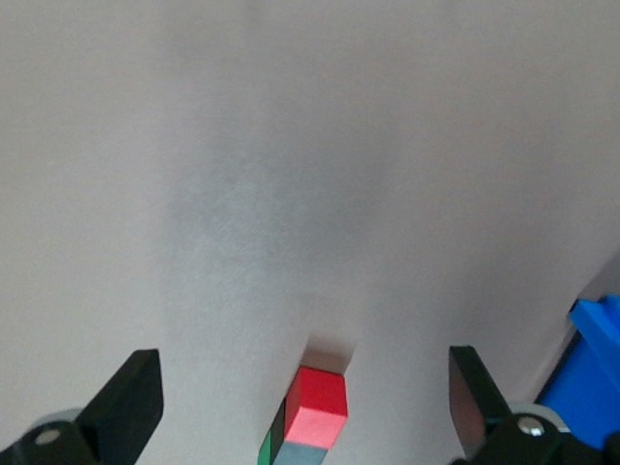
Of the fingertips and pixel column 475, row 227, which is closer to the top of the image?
pixel column 475, row 227
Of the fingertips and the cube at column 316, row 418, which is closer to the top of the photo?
the fingertips
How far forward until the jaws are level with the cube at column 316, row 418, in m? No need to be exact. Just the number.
0.15
